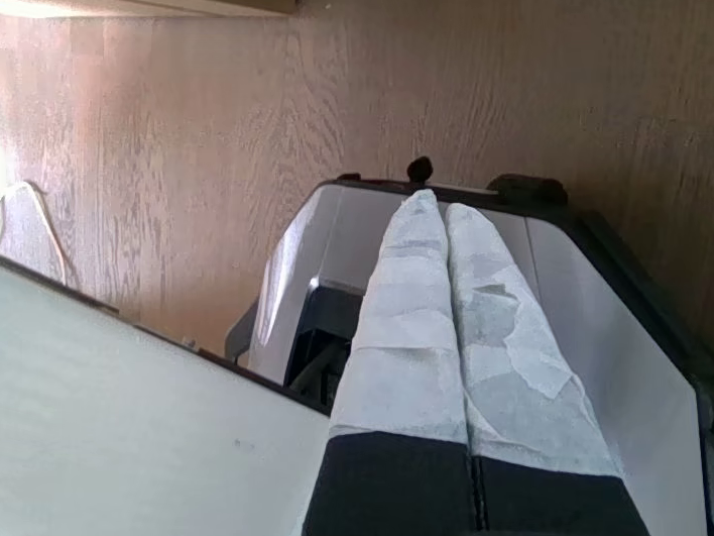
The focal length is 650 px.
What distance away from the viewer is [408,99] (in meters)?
0.85

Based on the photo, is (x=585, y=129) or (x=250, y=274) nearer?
(x=585, y=129)

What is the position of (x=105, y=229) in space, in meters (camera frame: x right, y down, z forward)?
(-0.537, -0.083, 1.409)

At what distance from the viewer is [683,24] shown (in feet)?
2.04

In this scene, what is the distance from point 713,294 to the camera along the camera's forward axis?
0.65 meters

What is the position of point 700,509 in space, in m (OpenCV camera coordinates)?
(0.243, 0.171, 0.453)

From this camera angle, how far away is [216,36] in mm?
1072

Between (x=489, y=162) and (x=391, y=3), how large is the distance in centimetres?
25.1

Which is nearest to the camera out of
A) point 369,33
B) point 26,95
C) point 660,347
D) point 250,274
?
point 660,347

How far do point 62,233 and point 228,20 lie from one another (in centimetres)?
76.6

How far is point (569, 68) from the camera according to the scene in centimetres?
70.4

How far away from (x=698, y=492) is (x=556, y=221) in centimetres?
21.6

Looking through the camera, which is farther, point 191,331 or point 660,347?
point 191,331

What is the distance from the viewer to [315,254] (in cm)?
64.2

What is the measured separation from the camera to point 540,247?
48.1cm

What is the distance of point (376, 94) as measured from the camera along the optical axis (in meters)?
0.88

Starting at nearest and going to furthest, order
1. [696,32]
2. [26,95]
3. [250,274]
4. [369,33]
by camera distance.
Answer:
1. [696,32]
2. [369,33]
3. [250,274]
4. [26,95]

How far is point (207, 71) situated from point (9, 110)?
80.2cm

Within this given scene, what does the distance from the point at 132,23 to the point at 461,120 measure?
74.0cm

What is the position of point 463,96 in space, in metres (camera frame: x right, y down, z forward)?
(0.132, -0.212, 0.795)

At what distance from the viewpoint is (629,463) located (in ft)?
1.57

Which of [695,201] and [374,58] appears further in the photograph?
[374,58]

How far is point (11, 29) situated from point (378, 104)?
3.699 feet
